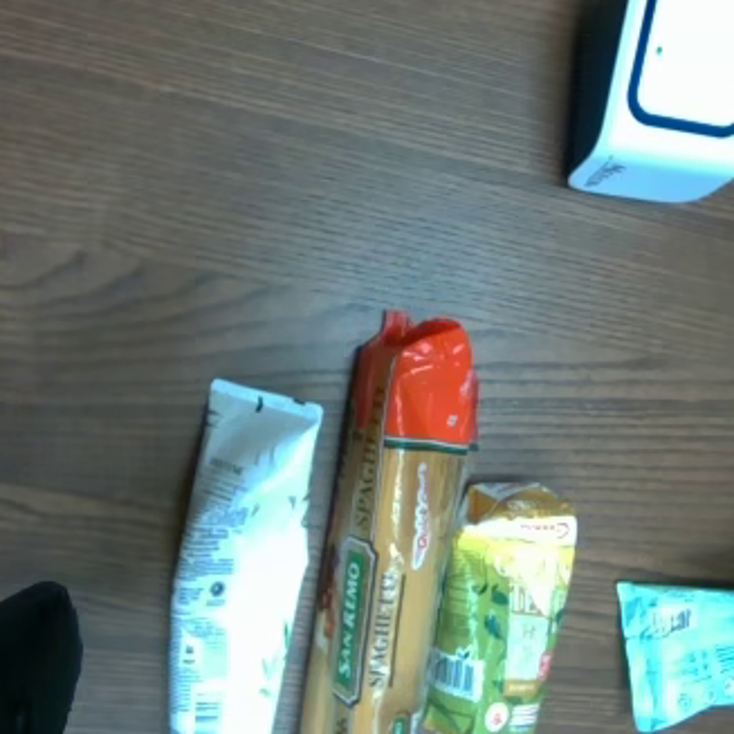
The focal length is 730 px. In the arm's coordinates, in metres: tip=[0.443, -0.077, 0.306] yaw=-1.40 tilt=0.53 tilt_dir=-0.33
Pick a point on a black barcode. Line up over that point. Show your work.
Black barcode: at (454, 670)
Where the gripper would land: (296, 440)
Error right in the image ≈ 0.083 m
Error up in the image ≈ -0.121 m
Image right, in the arm's axes = (cos(yaw), sin(yaw)) = (cos(-1.40), sin(-1.40)) = (0.170, -0.985)
Image up, in the arm's axes = (-sin(yaw), cos(yaw)) = (0.985, 0.170)
Move = error right × image right + error up × image up = 0.083 × (0.170, -0.985) + (-0.121) × (0.985, 0.170) = (-0.105, -0.102) m
New position = tip + move = (0.443, -0.077) + (-0.105, -0.102) = (0.338, -0.179) m
Length of the move = √((-0.105)² + (-0.102)²) = 0.146 m
Already lined up (within 0.02 m)? 0.146 ≥ 0.02, so no
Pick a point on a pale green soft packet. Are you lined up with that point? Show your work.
Pale green soft packet: at (723, 645)
Where the gripper would land: (296, 440)
Error right in the image ≈ 0.257 m
Error up in the image ≈ -0.130 m
Image right, in the arm's axes = (cos(yaw), sin(yaw)) = (cos(-1.40), sin(-1.40)) = (0.170, -0.985)
Image up, in the arm's axes = (-sin(yaw), cos(yaw)) = (0.985, 0.170)
Move = error right × image right + error up × image up = 0.257 × (0.170, -0.985) + (-0.130) × (0.985, 0.170) = (-0.084, -0.275) m
New position = tip + move = (0.443, -0.077) + (-0.084, -0.275) = (0.359, -0.352) m
Length of the move = √((-0.084)² + (-0.275)²) = 0.288 m
Lined up (within 0.02 m)? 0.288 ≥ 0.02, so no
